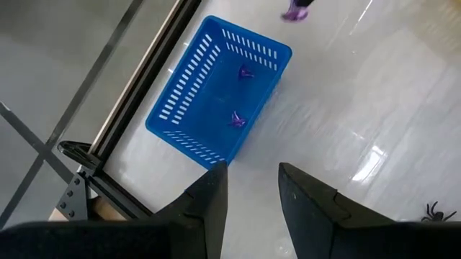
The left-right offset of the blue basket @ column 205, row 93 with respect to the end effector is 0.047 m to the left.
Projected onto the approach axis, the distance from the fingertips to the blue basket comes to 0.218 m.
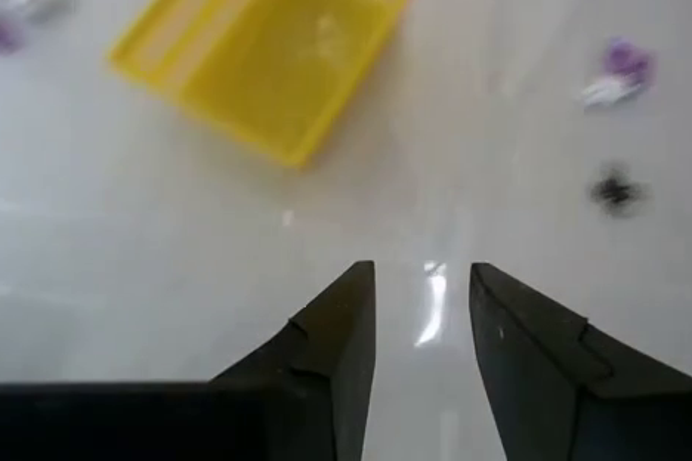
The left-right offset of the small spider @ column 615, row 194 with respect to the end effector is 0.130 m to the right.
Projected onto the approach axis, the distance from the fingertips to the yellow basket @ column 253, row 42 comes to 0.219 m.
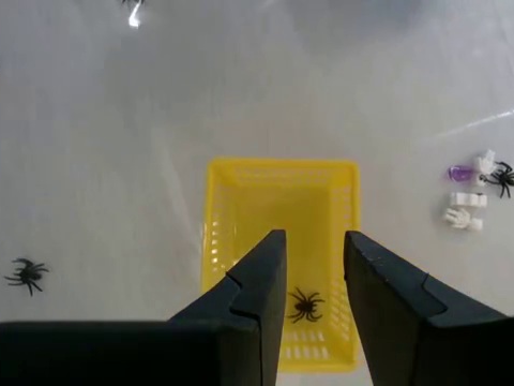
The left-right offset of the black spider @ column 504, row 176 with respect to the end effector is 0.187 m to the right.
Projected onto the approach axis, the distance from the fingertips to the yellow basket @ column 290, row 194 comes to 0.193 m.
